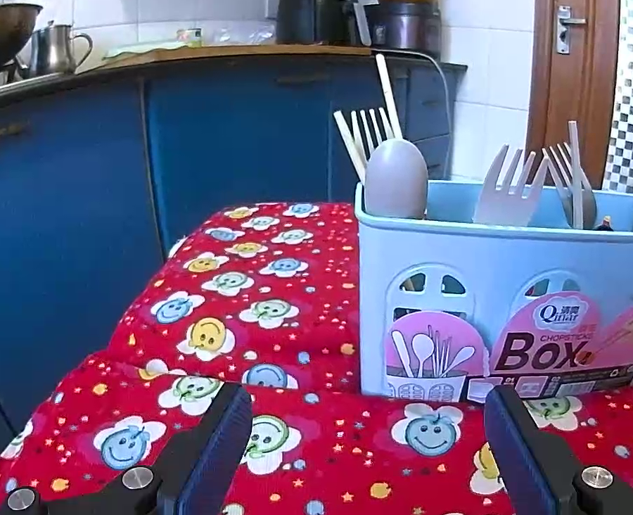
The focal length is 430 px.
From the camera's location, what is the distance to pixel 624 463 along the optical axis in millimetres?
161

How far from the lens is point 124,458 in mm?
191

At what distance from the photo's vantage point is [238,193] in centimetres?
83.6

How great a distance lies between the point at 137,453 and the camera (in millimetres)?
195

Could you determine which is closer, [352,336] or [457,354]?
[457,354]

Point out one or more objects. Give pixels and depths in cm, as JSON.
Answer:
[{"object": "grey spoon", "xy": [396, 179], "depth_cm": 17.7}, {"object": "red smiley-flower cloth", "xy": [367, 506], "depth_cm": 16.7}, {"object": "light blue utensil box", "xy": [512, 288], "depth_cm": 18.8}]

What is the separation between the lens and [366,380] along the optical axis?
238 mm

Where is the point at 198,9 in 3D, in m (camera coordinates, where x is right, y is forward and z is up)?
(-0.380, 1.141, 0.752)

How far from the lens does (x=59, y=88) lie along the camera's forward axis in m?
0.499

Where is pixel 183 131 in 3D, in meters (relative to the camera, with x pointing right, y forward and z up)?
(-0.229, 0.698, 0.214)

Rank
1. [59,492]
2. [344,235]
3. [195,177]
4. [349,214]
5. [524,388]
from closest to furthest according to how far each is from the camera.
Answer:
[59,492]
[524,388]
[344,235]
[349,214]
[195,177]

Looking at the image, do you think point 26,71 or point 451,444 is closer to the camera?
point 451,444

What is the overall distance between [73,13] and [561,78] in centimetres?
151.5

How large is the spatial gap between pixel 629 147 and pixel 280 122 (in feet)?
3.855

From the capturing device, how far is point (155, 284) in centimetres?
35.4

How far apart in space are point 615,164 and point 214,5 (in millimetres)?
1432

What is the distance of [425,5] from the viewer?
1288 mm

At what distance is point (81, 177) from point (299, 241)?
383 millimetres
